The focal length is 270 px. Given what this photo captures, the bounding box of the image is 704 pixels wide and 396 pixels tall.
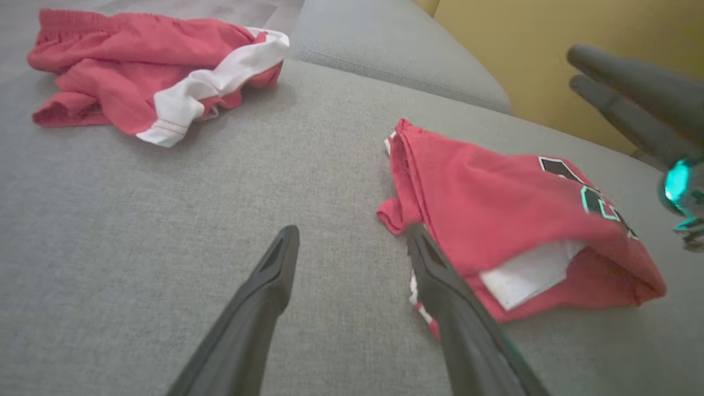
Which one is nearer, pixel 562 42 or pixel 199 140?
pixel 199 140

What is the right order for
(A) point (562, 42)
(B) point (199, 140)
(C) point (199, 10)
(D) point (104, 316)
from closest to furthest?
(D) point (104, 316) → (B) point (199, 140) → (A) point (562, 42) → (C) point (199, 10)

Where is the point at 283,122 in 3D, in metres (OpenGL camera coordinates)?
(-0.063, 0.069, -0.252)

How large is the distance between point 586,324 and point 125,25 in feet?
1.433

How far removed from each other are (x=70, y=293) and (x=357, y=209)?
16.5 cm

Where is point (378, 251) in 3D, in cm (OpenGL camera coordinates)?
(1.7, -3.6, -18.1)

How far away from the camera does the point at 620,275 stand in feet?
0.649

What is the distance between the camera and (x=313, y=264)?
6.50 inches

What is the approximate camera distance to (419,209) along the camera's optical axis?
0.624 feet

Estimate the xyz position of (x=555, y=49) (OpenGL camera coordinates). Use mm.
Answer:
(476, 349, -631)

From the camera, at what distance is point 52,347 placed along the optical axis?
0.110 m

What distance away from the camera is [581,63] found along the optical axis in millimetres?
146

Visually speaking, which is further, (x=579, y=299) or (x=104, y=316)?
(x=579, y=299)

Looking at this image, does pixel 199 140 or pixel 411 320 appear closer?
pixel 411 320

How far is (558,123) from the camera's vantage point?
62.9cm

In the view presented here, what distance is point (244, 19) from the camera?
5.304 ft

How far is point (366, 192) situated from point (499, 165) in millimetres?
100

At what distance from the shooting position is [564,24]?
0.617 metres

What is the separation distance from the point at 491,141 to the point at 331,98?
0.196 meters

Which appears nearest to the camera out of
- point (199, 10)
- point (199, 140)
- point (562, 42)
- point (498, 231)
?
point (498, 231)

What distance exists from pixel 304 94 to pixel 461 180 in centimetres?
19.6

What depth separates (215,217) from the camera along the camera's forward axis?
0.169 metres

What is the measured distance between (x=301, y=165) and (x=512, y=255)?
16.1 cm
